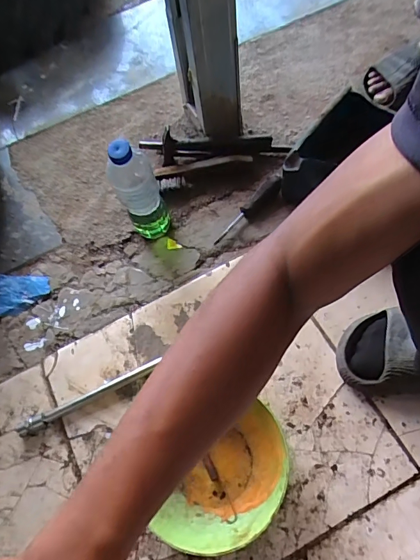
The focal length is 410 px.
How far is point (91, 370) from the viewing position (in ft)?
2.115

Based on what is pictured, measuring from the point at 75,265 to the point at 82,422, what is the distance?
0.894ft

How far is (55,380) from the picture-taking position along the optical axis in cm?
63.8

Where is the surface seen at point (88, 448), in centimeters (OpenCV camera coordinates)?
(-17.4, 24.1, 59.1)

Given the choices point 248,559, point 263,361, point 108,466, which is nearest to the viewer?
point 108,466

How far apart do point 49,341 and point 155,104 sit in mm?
538

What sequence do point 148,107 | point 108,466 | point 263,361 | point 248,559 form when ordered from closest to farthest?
point 108,466 < point 263,361 < point 248,559 < point 148,107

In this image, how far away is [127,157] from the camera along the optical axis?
537 mm

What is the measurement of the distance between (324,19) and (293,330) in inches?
29.28

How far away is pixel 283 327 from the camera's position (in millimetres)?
296

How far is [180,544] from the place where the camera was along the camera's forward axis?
0.478 m

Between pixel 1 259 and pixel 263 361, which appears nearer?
pixel 263 361

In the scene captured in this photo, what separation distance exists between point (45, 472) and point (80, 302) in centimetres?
26.1

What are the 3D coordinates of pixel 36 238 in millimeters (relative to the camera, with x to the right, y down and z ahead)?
(-319, -76, 757)

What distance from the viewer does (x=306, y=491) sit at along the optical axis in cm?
54.0

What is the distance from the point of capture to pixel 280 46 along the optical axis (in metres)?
0.816

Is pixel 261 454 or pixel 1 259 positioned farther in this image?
pixel 1 259

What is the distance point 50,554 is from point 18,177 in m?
0.742

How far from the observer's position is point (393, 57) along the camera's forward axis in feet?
2.352

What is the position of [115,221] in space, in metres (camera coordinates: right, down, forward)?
(-0.177, -0.110, 0.774)

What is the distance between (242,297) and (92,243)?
0.528m

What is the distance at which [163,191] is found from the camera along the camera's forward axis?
0.757 meters

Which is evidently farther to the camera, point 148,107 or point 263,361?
point 148,107
